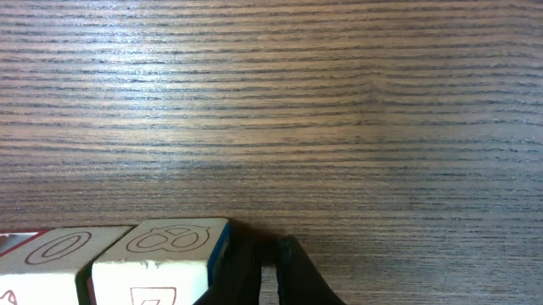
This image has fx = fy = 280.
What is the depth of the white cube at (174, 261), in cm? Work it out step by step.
True span: about 3.2 cm
Edge pixels: (96, 261), (222, 261)
Apparent span = 222 - 96 = 126 px
Distance from the camera = focal length * true span / apparent span = 280 * 3.2 / 126 = 7.1 cm
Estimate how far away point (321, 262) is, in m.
0.10
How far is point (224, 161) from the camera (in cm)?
9.3
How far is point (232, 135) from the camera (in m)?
0.09
